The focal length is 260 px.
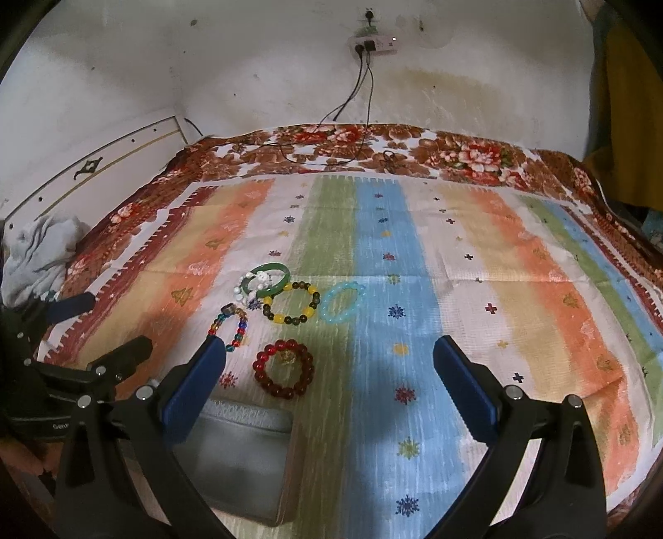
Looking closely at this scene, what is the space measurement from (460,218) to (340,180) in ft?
1.079

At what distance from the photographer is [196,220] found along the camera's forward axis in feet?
1.754

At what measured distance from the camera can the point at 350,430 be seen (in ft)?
0.676

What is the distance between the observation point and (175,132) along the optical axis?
0.952 metres

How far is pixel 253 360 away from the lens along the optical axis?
0.271 m

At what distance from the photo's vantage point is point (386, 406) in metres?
0.222

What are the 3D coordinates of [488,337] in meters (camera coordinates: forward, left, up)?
(0.273, -0.201, -0.089)

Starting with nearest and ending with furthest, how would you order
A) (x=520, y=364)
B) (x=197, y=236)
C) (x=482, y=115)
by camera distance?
1. (x=520, y=364)
2. (x=197, y=236)
3. (x=482, y=115)

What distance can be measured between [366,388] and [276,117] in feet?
3.722

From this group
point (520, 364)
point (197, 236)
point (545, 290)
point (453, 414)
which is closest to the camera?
point (453, 414)

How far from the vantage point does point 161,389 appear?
2.56 inches

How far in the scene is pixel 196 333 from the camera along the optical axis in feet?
0.965

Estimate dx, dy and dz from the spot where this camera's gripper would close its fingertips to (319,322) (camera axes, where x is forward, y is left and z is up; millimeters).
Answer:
(185, 17, -32)

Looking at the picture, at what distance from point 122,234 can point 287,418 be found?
2.183ft

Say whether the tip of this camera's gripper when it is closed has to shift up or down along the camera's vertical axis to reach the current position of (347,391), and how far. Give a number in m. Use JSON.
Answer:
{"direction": "down", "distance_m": 0.090}

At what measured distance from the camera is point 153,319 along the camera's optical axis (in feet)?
1.008

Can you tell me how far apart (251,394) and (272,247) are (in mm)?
267

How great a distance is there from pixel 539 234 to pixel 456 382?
597mm

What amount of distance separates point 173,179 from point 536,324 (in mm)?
1075

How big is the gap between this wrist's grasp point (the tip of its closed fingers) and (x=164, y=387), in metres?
0.086

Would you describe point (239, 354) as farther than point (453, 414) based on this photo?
Yes

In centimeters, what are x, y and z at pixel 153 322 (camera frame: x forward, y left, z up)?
(30.3, 26.4, -8.0)

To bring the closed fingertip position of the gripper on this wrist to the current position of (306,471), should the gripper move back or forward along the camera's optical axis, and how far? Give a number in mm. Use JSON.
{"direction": "forward", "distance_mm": 44}

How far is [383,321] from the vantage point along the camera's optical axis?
310 millimetres

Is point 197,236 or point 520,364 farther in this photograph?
point 197,236

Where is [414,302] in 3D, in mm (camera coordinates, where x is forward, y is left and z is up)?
(330, -112, -47)

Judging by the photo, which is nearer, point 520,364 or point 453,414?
point 453,414
